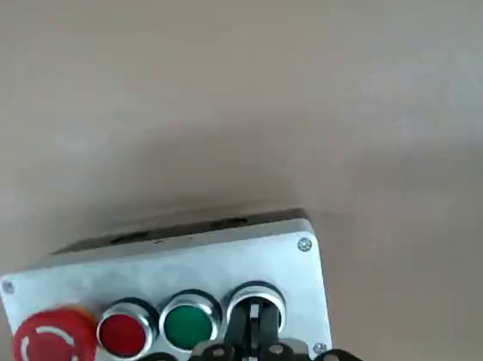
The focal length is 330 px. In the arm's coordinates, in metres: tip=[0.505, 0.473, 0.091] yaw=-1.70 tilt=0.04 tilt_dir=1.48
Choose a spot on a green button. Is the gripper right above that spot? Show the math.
Green button: at (190, 322)
Where the gripper would land: (268, 269)
Gap right in the image ~ -0.030 m
Gap up in the image ~ 0.000 m
Image right, in the arm's axes = (cos(yaw), sin(yaw)) = (cos(-1.70), sin(-1.70)) = (-0.129, -0.992)
Image up, in the arm's axes = (-sin(yaw), cos(yaw)) = (0.992, -0.129)
Move = gap right * image right + gap up * image up = -0.030 * (-0.129, -0.992) + 0.000 * (0.992, -0.129) = (0.004, 0.030) m
New position = tip + move = (0.505, 0.473) + (0.004, 0.030) = (0.509, 0.503) m
Length of the move = sqrt(0.004**2 + 0.030**2) = 0.030 m
Lined up (within 0.02 m)? 0.030 >= 0.02, so no
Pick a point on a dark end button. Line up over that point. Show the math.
Dark end button: at (255, 308)
Where the gripper would land: (268, 269)
Gap right in the image ~ -0.001 m
Gap up in the image ~ 0.007 m (as if seen from straight overhead; perspective puts the point's pixel below the landing spot)
Image right, in the arm's axes = (cos(yaw), sin(yaw)) = (cos(-1.70), sin(-1.70)) = (-0.129, -0.992)
Image up, in the arm's axes = (-sin(yaw), cos(yaw)) = (0.992, -0.129)
Move = gap right * image right + gap up * image up = -0.001 * (-0.129, -0.992) + 0.007 * (0.992, -0.129) = (0.007, 0.000) m
New position = tip + move = (0.505, 0.473) + (0.007, 0.000) = (0.512, 0.473) m
Length of the move = sqrt(0.007**2 + 0.000**2) = 0.007 m
Already lined up (within 0.02 m)? 0.007 < 0.02, so yes
